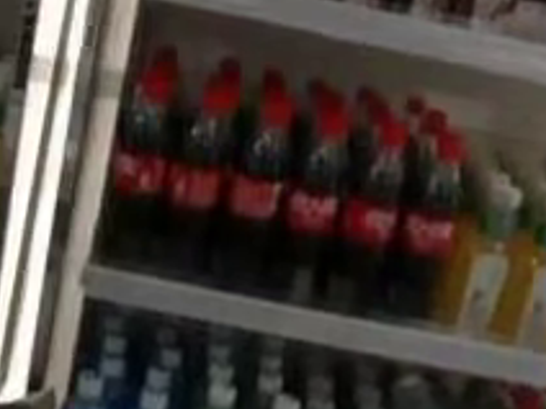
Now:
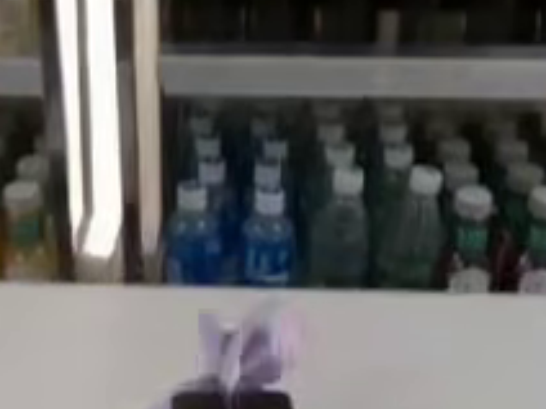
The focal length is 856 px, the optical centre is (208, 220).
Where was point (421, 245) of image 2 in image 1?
out of view
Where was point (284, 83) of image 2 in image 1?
[181, 305]
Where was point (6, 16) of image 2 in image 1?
out of view
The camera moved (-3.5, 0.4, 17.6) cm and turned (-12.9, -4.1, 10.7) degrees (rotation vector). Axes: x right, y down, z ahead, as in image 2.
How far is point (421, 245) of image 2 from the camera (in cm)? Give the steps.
In image 1: out of view, so can't triangulate
Estimated depth ≈ 92.1 cm
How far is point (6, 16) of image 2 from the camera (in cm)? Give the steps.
In image 1: out of view, so can't triangulate
Estimated depth ≈ 82.5 cm
